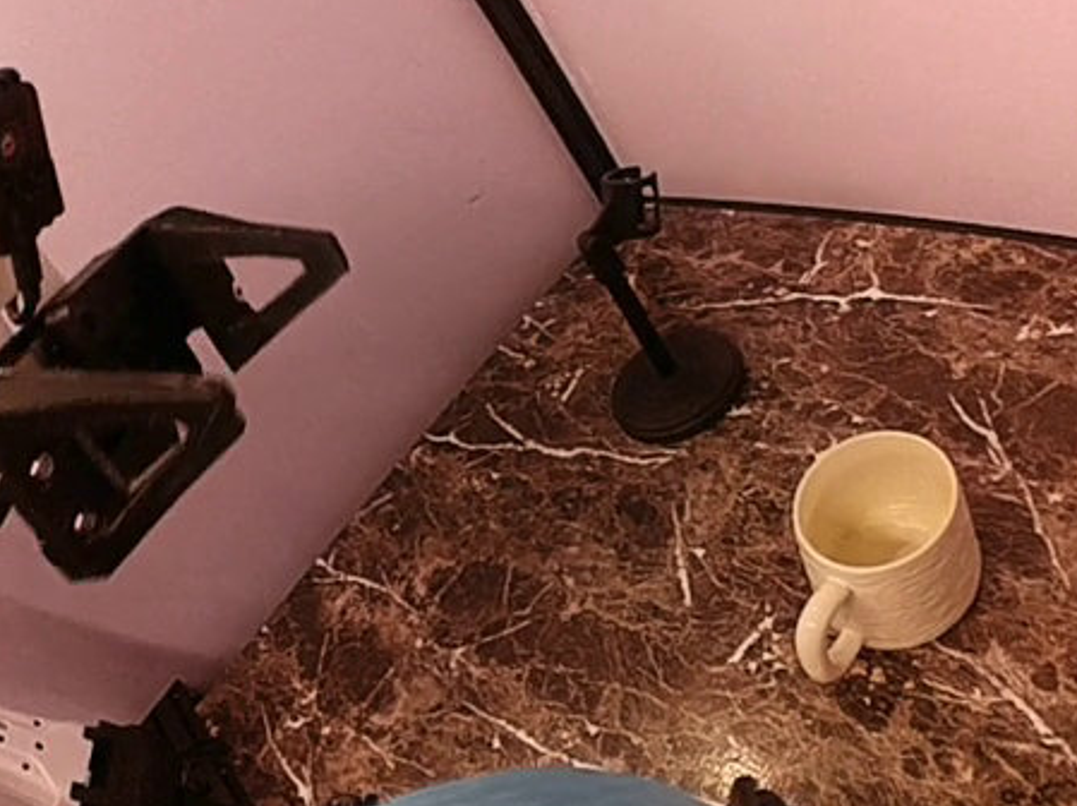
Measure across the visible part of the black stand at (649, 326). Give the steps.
Physical size: about 17.7 cm
Edges: (597, 218), (699, 430)
Apparent size = sqrt((699 - 597)^2 + (430 - 218)^2) = 235 px
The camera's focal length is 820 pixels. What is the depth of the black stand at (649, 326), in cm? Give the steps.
Distance = focal length * physical size / apparent size = 820 * 17.7 / 235 = 61.8 cm
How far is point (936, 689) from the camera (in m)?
0.399
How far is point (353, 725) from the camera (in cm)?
59.1
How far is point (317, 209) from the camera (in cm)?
73.0
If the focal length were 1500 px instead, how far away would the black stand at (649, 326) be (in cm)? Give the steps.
Distance = focal length * physical size / apparent size = 1500 * 17.7 / 235 = 113.0 cm
